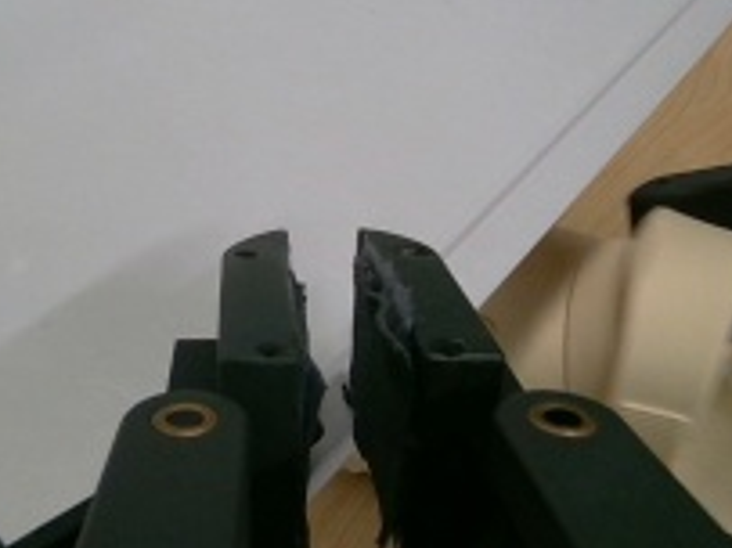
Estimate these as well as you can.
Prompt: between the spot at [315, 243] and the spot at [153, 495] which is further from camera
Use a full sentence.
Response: Of the two, the spot at [315, 243] and the spot at [153, 495], the farther is the spot at [315, 243].

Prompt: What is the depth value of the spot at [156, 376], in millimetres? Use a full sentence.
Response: Measured from the camera, the spot at [156, 376] is 92mm away.

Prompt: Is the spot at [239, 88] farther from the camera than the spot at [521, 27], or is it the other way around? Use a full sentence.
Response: Between the spot at [239, 88] and the spot at [521, 27], the one lying at greater depth is the spot at [521, 27].

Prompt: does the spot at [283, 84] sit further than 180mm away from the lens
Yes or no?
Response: no

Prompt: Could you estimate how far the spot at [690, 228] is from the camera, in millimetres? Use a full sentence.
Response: The depth of the spot at [690, 228] is 234mm.

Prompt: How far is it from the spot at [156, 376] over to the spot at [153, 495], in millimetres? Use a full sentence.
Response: The straight-line distance between the spot at [156, 376] and the spot at [153, 495] is 34mm.

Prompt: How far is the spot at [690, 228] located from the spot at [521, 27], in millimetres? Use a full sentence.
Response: In the real scene, the spot at [690, 228] and the spot at [521, 27] are separated by 95mm, point to point.

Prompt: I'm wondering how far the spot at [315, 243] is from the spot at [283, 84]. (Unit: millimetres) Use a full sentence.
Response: The distance separating the spot at [283, 84] and the spot at [315, 243] is roughly 35mm.

